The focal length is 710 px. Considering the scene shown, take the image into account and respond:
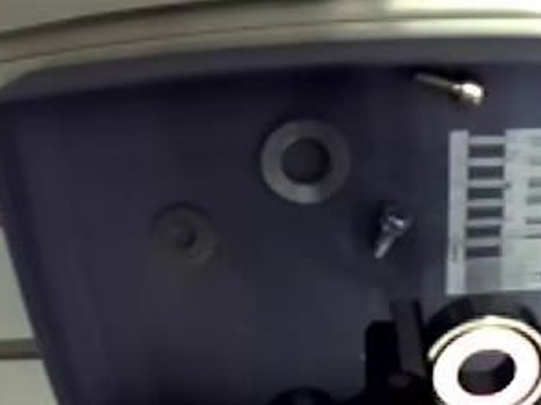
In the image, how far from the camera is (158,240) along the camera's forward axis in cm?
19.8

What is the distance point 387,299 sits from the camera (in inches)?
7.87

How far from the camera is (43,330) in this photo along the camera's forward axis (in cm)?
18.7

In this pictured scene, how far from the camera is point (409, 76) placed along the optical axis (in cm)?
17.5

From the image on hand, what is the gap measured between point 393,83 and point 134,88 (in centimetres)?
6.7

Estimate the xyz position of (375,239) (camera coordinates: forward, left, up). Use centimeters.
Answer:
(19.2, -2.9, -1.0)

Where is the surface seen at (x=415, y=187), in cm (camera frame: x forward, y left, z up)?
(18.6, -3.9, 0.4)

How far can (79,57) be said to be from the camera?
188 millimetres

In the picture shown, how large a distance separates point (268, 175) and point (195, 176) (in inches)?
0.80

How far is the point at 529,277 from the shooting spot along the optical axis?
0.19 metres

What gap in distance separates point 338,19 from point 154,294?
0.09 m

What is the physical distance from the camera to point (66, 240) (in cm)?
19.7

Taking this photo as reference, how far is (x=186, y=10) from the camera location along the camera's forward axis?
0.596ft

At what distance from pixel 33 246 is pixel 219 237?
0.05 m

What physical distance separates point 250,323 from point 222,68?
0.266ft

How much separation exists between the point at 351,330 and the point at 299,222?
0.04 meters

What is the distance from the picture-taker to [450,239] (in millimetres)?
191

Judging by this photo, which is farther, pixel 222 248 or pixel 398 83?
pixel 222 248

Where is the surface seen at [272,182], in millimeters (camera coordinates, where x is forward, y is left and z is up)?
(186, -1, 5)
